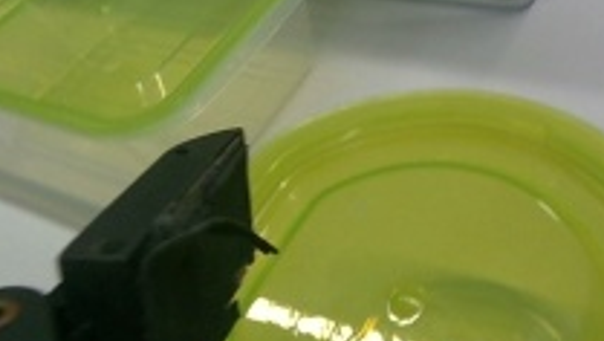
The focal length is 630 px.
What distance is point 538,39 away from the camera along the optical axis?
232 millimetres

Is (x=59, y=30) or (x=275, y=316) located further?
(x=59, y=30)

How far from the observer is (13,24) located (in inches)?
11.37

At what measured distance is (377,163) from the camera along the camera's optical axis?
7.73 inches

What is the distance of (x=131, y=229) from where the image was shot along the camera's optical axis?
74 millimetres

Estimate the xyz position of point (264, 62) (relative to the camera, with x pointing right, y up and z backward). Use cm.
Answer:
(-1.5, 4.6, -27.0)

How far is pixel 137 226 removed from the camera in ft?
0.245

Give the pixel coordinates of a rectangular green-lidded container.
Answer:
[111,30]

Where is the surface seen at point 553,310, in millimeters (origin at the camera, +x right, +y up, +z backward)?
(64, -36, -154)

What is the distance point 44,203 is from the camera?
0.269m

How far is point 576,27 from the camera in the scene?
229 mm

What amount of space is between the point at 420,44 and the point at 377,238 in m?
0.102

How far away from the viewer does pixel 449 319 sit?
163 mm

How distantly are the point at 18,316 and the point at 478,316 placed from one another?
0.393 ft

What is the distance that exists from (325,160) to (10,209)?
0.141 metres

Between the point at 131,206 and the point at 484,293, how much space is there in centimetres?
11.2

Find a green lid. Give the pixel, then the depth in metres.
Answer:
(463, 290), 0.166 metres

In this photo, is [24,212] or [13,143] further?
[13,143]

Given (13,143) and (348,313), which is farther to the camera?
(13,143)
